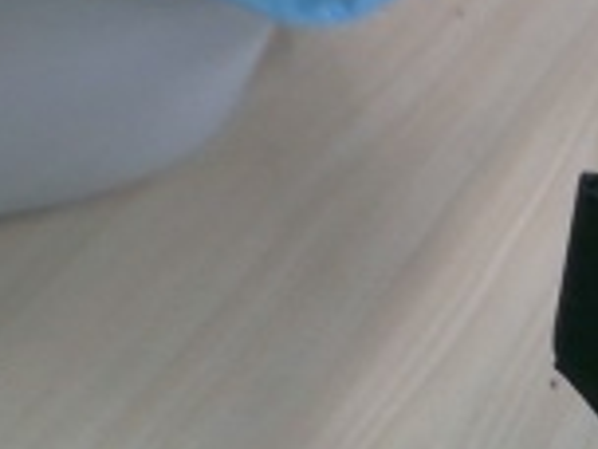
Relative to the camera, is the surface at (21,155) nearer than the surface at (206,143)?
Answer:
Yes
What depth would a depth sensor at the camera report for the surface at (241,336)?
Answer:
~10.7 inches
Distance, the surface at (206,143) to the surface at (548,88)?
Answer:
~5.7 inches
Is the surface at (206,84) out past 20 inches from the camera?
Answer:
No
